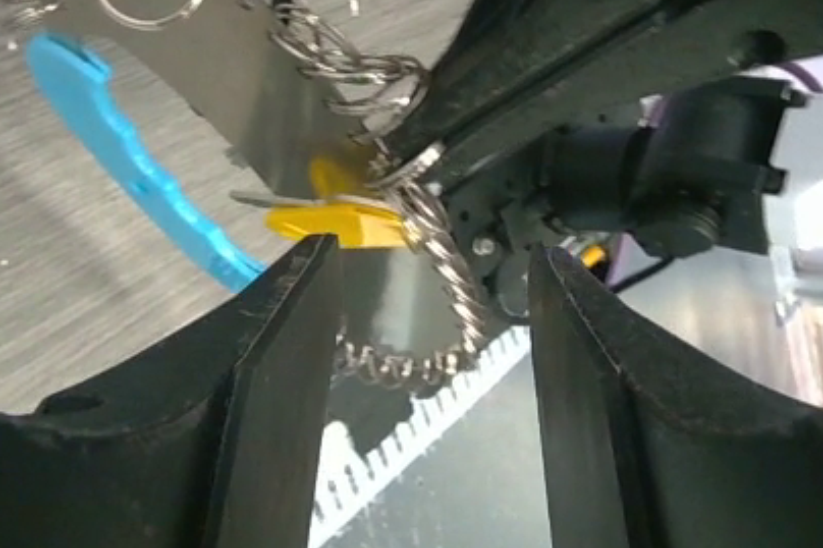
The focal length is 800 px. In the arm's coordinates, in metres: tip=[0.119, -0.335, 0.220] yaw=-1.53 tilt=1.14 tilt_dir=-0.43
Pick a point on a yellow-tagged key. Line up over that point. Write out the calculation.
Yellow-tagged key: at (363, 225)
Spot straight below the gripper: (41, 232)
Offset right in the picture ≈ 0.014 m
Offset up in the picture ≈ 0.005 m
Picture right, in the arm's axes = (cos(yaw), sin(yaw)) = (cos(-1.53), sin(-1.53)) = (0.041, -0.999)
Picture up, in the arm's axes = (-sin(yaw), cos(yaw)) = (0.999, 0.041)
Move = offset right × picture right + offset up × picture up = 0.014 × (0.041, -0.999) + 0.005 × (0.999, 0.041) = (0.006, -0.014) m
Goal = tip + move = (0.119, -0.335) + (0.006, -0.014) = (0.125, -0.349) m
Length of the move = √(0.006² + (-0.014)²) = 0.015 m
Lined up before moving (within 0.02 m)? 0.015 < 0.02, so yes
